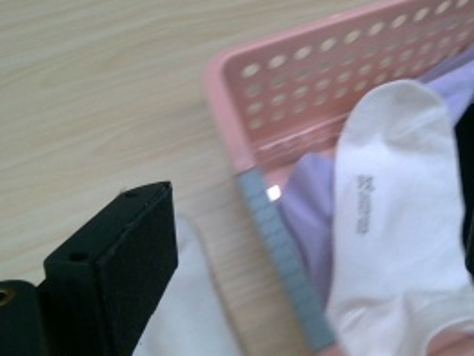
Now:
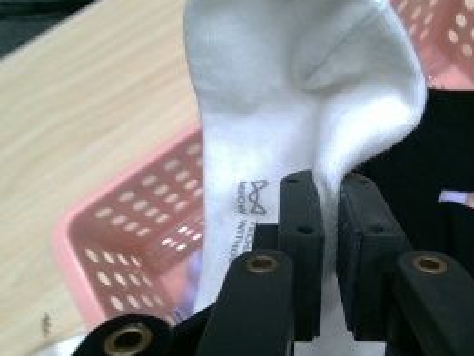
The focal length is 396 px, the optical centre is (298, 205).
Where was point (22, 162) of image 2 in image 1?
[129, 43]
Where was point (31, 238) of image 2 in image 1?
[123, 114]
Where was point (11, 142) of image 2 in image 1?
[122, 23]
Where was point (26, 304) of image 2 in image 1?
[103, 174]
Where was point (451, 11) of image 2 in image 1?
out of view
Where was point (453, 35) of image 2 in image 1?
out of view
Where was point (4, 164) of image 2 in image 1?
[109, 40]
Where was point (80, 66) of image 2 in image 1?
out of view
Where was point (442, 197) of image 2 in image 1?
out of view
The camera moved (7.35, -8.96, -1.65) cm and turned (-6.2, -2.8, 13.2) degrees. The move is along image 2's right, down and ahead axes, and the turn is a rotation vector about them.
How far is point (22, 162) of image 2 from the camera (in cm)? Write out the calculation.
In image 1: (129, 43)
Lens distortion: small
With the camera's turn undone = (129, 43) rotated by (6.2, 2.8, -13.2) degrees = (106, 38)
Shift in y = 38 - 162 = -124 px
Pixels from centre = 38 - 205 = -167 px
Depth = (focal length * move down - pixels from centre * move ahead) / shift = (396 * (-8.96) - (-167) * (-1.65)) / (-124) = (-3548.16 - 275.55) / (-124) = -3823.71 / (-124) = 30.8 cm
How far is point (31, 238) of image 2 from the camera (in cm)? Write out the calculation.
In image 1: (123, 114)
Lens distortion: small
With the camera's turn undone = (123, 114) rotated by (6.2, 2.8, -13.2) degrees = (120, 111)
Shift in y = 111 - 238 = -127 px
Pixels from centre = 111 - 205 = -94 px
Depth = (focal length * move down - pixels from centre * move ahead) / shift = (396 * (-8.96) - (-94) * (-1.65)) / (-127) = (-3548.16 - 155.1) / (-127) = -3703.26 / (-127) = 29.2 cm
